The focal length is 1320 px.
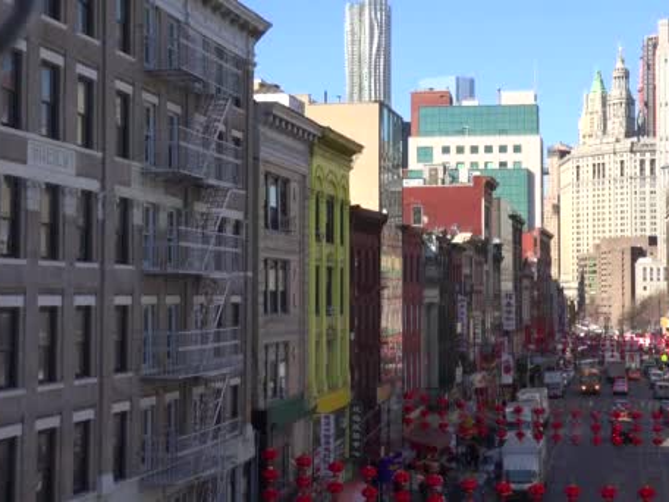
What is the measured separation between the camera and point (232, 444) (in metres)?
37.9

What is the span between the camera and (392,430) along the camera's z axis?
2749 inches

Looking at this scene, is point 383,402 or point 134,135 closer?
point 134,135

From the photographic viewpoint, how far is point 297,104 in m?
53.0

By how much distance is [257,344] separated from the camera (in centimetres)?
4148

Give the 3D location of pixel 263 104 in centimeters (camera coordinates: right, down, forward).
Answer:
(-227, -465, 4201)

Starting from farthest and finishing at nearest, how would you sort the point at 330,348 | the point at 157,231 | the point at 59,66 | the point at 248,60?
the point at 330,348, the point at 248,60, the point at 157,231, the point at 59,66

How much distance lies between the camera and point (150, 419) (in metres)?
31.9

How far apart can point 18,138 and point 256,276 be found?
17.0 metres

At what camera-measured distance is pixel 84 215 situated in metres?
28.0

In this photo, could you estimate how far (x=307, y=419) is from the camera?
48.3m

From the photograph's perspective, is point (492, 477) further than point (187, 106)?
Yes

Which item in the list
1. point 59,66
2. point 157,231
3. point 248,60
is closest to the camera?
point 59,66

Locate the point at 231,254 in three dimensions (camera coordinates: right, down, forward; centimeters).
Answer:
(-294, 10, 3752)

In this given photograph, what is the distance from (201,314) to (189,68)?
21.6 ft

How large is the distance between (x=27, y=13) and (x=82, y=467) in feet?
83.2

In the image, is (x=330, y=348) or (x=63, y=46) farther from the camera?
(x=330, y=348)

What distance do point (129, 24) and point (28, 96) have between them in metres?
5.96

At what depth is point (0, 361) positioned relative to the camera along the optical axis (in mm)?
24333

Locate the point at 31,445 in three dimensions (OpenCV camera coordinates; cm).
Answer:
(-580, 372, 2531)

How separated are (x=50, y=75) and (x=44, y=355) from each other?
18.3ft

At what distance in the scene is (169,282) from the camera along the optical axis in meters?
33.0

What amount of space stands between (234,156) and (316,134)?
422 inches
